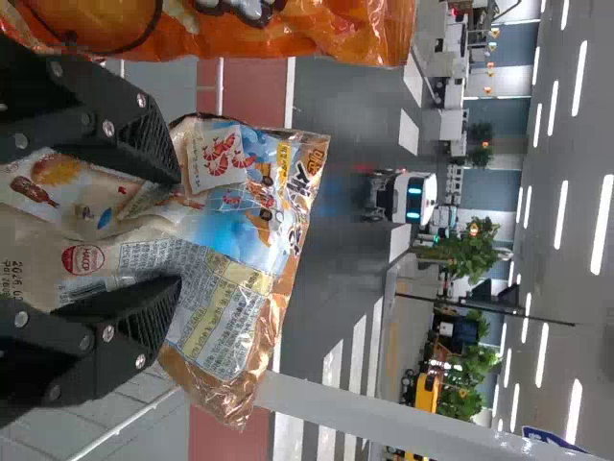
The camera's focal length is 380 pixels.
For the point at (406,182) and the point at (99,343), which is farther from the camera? The point at (406,182).
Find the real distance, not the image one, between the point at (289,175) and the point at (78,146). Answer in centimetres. 10.2 centimetres.
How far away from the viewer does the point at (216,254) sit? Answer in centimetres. 16.8 centimetres.
